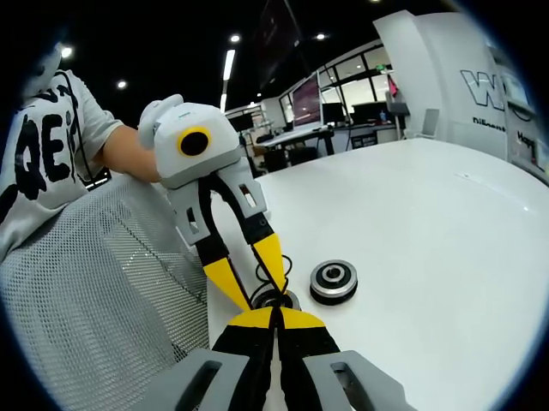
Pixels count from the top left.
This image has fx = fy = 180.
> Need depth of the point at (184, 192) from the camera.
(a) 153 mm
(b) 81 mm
a
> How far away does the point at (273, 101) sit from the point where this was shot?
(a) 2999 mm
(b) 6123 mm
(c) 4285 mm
c
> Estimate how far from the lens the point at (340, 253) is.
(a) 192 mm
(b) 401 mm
a
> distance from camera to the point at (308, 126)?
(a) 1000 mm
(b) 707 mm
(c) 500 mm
b
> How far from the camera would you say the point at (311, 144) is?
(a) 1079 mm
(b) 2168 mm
b
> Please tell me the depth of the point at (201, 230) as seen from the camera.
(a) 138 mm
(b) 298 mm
a
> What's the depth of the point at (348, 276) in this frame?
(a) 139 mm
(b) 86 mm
a
